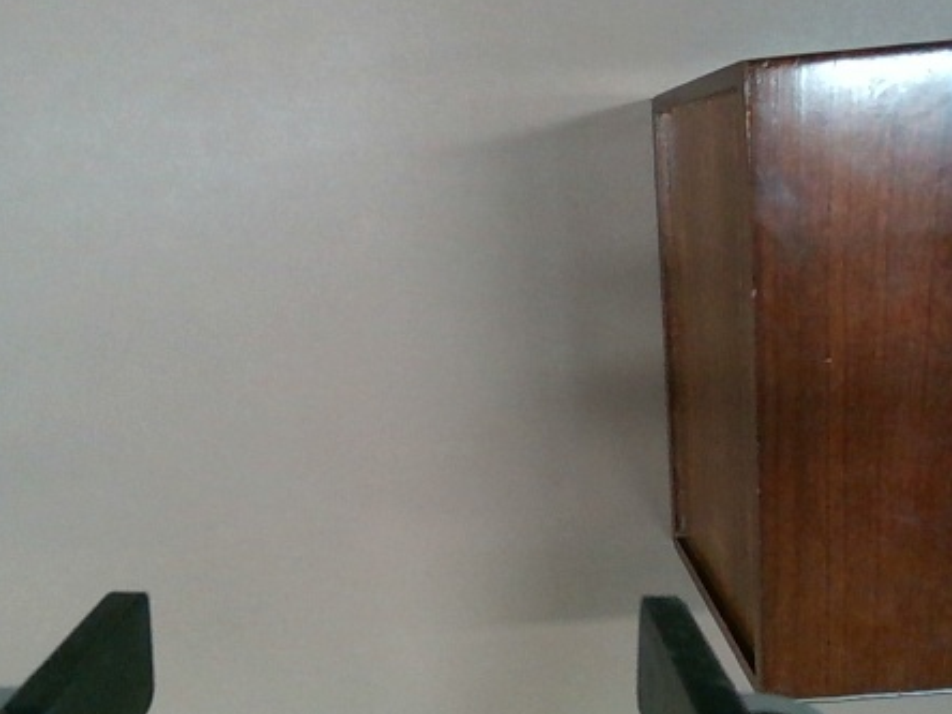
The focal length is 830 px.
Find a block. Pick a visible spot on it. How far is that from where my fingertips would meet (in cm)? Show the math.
Where the fingertips would meet: at (394, 640), depth ≈ 16.4 cm
Block: at (895, 221), depth ≈ 40.6 cm
Ahead = object depth - fingertip depth = 40.6 - 16.4 = 24.2 cm
Right of the fingertips ≈ 23.1 cm
Down from the fingertips ≈ -11.4 cm
Total distance = √(ahead² + right² + down²) = √(24.2² + 23.1² + (-11.4)²) = 35.3 cm
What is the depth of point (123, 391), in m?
0.653
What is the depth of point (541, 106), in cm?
60.6
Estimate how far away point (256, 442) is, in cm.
65.7
